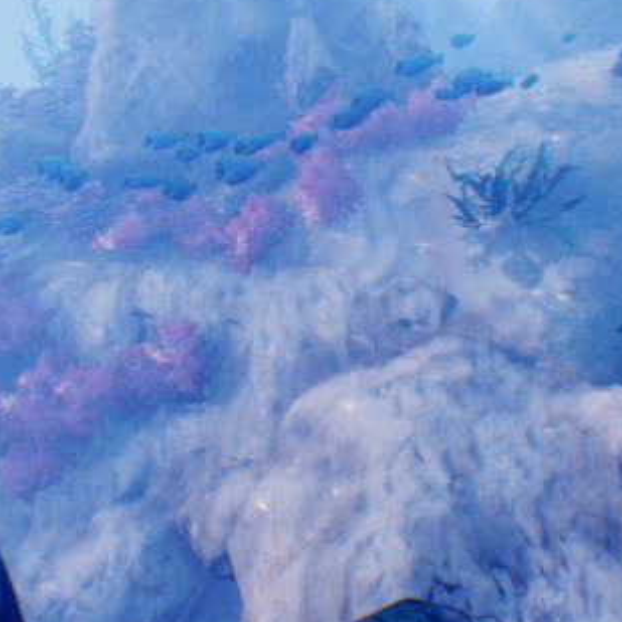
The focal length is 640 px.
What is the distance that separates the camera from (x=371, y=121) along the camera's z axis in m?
11.8

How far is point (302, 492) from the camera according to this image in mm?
7376

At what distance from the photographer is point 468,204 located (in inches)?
390

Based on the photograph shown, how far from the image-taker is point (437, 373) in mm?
8160

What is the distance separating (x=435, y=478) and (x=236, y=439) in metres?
3.65

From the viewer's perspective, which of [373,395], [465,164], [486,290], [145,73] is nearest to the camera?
[373,395]

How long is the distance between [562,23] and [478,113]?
794 cm

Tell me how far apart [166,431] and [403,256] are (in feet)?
15.3

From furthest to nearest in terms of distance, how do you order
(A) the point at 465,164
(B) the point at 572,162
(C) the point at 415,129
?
1. (C) the point at 415,129
2. (A) the point at 465,164
3. (B) the point at 572,162

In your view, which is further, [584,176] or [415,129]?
[415,129]

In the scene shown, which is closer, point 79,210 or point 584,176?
point 584,176

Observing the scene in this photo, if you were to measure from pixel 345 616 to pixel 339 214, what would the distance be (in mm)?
6321

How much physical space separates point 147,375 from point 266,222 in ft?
10.8

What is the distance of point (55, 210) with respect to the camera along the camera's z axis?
12.1 meters

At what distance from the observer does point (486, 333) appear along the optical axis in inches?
353

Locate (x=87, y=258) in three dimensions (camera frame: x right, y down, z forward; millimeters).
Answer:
(-4509, -1097, 12519)

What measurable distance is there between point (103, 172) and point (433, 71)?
771 cm

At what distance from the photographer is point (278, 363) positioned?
10.0 metres

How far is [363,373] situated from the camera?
876 cm

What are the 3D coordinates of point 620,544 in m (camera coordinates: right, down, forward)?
(2.78, 2.06, 6.51)

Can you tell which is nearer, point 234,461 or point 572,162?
point 234,461

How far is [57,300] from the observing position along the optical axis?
11.8 m

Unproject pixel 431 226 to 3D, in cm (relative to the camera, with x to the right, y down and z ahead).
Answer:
(186, -140, 1025)
